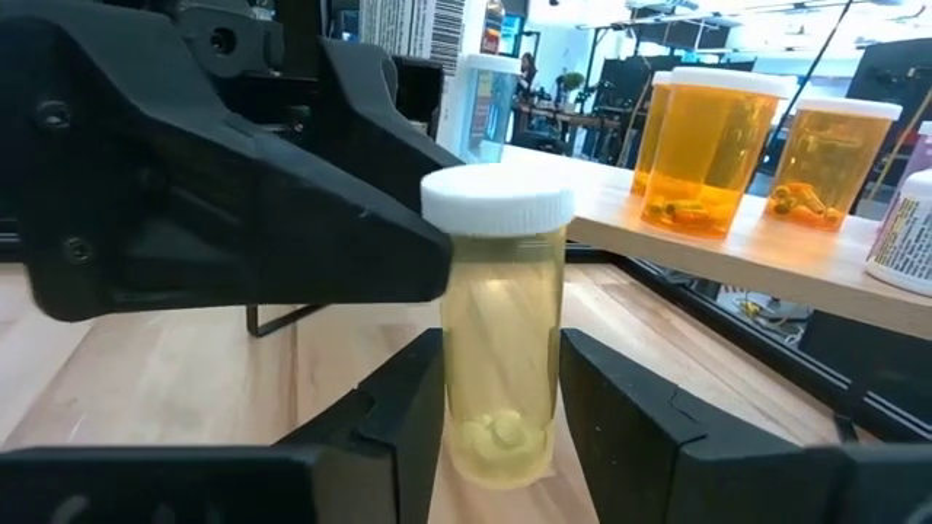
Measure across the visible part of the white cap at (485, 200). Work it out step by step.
True size ~ 2.7 cm
Edge pixels: (421, 200), (573, 200)
Size in pixels = 573 - 421 = 152 px
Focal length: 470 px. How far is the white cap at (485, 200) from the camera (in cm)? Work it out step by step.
Distance from the camera = focal length * true size / size in pixels = 470 * 2.7 / 152 = 8.3 cm
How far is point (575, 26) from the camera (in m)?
4.925
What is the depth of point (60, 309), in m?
0.092
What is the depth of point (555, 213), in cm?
8.2
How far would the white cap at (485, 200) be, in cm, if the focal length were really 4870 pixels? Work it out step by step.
Distance from the camera = focal length * true size / size in pixels = 4870 * 2.7 / 152 = 86.5 cm
